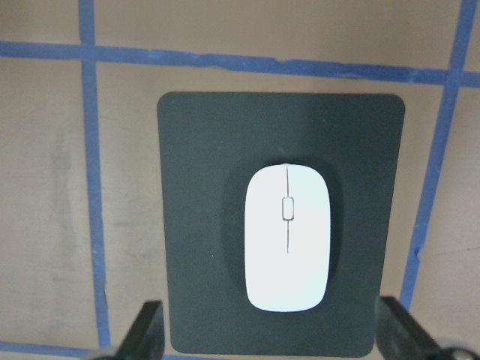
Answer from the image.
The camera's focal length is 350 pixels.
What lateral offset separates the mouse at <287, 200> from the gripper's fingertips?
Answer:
Right 1.8 centimeters
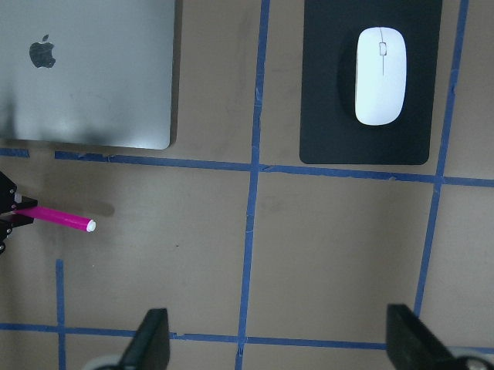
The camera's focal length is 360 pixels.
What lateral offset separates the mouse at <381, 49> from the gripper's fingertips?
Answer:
Right 14.0 centimeters
